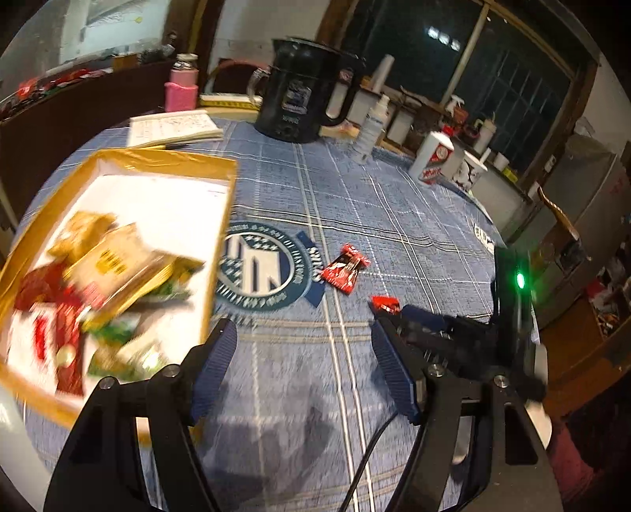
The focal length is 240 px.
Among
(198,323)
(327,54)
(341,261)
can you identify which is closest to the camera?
(198,323)

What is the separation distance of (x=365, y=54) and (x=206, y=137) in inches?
58.79

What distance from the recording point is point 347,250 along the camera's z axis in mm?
292

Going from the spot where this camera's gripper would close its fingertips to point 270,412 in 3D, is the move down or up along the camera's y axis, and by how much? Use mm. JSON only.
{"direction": "down", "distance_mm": 84}

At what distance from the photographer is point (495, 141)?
1.146 metres

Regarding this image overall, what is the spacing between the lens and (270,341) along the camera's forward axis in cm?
19.9

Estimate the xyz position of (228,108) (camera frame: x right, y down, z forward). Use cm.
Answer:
(-23.9, -47.6, 63.7)

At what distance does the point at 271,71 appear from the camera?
40.6 cm

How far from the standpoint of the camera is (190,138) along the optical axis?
0.373 m

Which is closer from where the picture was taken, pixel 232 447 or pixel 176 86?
pixel 232 447

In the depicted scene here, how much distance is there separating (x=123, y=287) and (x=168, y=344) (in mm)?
60

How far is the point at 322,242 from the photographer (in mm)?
303

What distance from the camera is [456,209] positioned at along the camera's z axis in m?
0.544

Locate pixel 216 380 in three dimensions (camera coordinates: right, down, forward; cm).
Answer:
(-3.6, 5.0, 8.7)

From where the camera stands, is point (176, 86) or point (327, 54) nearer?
point (327, 54)

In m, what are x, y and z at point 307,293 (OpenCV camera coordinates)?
(0.003, 0.035, 0.244)

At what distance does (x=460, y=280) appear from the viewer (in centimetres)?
35.3

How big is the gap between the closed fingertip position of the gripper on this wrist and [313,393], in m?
0.090

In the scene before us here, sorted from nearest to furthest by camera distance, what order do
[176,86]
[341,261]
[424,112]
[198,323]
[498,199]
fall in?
[198,323] < [341,261] < [176,86] < [424,112] < [498,199]

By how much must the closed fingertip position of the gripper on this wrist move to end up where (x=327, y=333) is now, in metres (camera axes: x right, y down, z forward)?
(0.022, 0.036, 0.091)

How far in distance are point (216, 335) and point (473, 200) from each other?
2.640 feet

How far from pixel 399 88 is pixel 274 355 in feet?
5.543

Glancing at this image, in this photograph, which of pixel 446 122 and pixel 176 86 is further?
pixel 446 122

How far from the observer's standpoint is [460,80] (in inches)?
39.91

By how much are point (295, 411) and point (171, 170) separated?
32.5 cm

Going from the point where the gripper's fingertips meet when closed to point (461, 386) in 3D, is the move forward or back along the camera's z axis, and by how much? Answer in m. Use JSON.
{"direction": "back", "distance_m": 0.070}

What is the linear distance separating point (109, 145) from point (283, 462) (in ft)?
2.010
